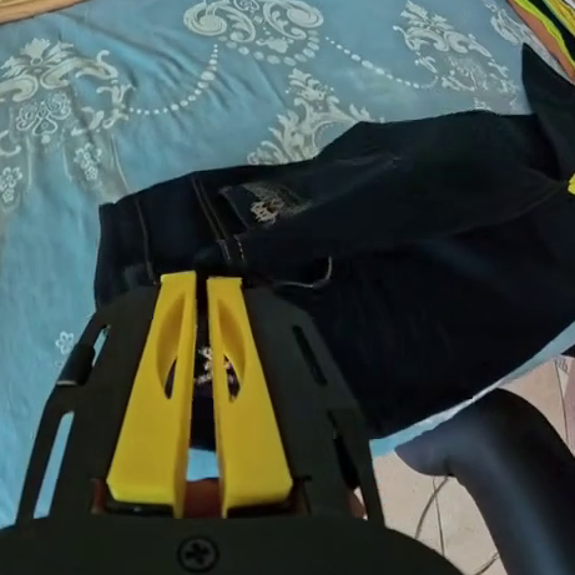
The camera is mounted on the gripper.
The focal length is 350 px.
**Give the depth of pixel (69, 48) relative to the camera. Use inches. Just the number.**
22.4

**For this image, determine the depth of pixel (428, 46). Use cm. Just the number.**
78.2

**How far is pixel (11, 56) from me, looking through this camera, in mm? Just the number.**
534

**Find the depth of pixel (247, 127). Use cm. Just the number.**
58.6

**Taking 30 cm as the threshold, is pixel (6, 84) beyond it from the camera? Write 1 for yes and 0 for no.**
1

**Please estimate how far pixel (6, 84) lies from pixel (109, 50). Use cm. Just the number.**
24.1

